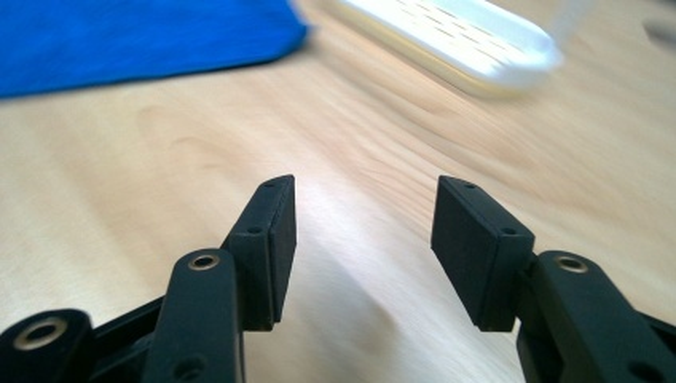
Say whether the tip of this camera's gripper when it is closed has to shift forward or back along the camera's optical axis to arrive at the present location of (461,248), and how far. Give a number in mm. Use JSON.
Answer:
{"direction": "back", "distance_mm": 27}

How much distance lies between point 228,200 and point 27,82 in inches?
5.04

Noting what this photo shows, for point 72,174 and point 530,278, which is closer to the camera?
point 530,278

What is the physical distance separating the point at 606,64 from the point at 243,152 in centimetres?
27.0

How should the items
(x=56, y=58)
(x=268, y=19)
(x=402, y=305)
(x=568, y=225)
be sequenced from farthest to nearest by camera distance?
(x=268, y=19), (x=56, y=58), (x=568, y=225), (x=402, y=305)

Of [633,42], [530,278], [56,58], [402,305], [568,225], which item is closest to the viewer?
[530,278]

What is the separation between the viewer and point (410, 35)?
21.8 cm

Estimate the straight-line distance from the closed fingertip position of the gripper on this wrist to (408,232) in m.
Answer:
0.04

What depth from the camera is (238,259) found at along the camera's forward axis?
0.07 meters

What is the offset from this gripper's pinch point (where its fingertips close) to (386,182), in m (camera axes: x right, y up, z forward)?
(0.014, 0.011, 0.052)

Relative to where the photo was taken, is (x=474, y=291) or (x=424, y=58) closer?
(x=474, y=291)

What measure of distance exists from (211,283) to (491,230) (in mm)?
57

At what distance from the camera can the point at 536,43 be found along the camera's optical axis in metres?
0.21

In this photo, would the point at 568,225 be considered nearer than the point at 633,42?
Yes

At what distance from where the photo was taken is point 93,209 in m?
0.14

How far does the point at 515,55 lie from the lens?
0.22 metres

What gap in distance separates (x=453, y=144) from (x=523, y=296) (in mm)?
126

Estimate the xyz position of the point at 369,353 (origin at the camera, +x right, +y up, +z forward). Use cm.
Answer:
(1.1, -5.6, 11.9)

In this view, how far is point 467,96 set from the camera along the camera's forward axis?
0.21 meters

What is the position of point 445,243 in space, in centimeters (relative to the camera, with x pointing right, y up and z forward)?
(2.9, -1.4, 9.4)

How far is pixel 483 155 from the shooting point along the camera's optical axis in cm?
18.2

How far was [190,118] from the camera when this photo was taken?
6.96 inches

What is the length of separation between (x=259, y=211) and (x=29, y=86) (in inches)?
6.89

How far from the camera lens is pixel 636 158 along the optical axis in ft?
0.63

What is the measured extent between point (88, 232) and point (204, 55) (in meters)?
0.12

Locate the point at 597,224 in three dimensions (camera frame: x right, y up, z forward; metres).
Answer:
(0.123, -0.016, 0.162)

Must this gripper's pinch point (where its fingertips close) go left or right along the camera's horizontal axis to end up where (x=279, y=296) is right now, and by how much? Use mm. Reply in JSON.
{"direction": "left", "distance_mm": 22}
